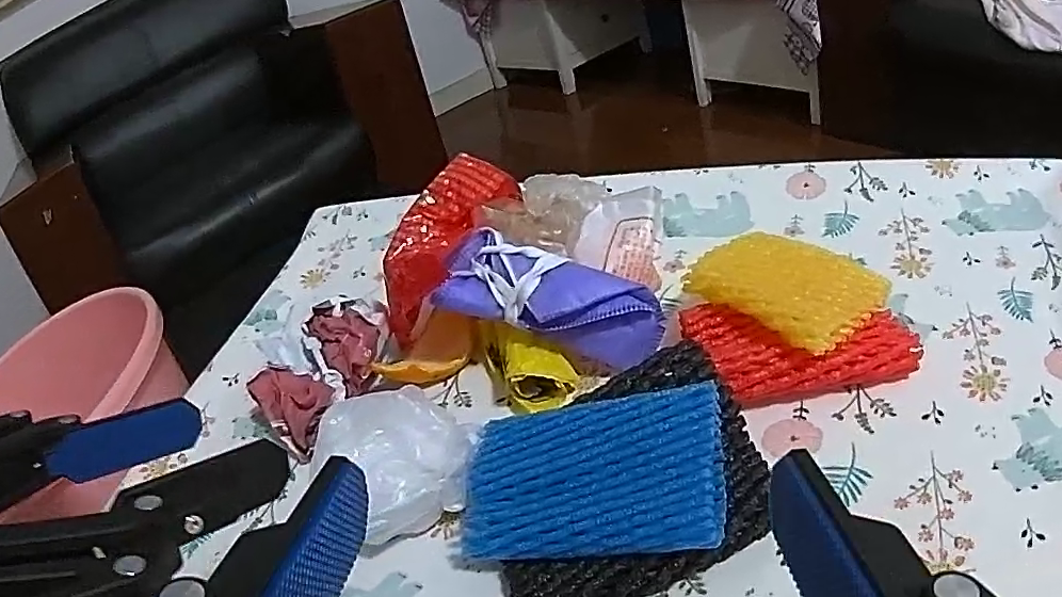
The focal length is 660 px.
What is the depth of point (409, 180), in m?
1.37
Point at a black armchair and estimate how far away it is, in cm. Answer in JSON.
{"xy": [183, 125], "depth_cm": 133.0}
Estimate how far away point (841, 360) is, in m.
0.24
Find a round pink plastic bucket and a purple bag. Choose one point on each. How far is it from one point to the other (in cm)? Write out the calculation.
Round pink plastic bucket: at (95, 360), depth ≈ 41.2 cm
Purple bag: at (605, 317), depth ≈ 26.6 cm
Gap in the image plane ≈ 38.7 cm
Depth gap = 41.2 - 26.6 = 14.6 cm
Total distance = √(gap in the image plane² + depth gap²) = √(38.7² + 14.6²) = 41.4 cm
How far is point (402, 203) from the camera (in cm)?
45.3
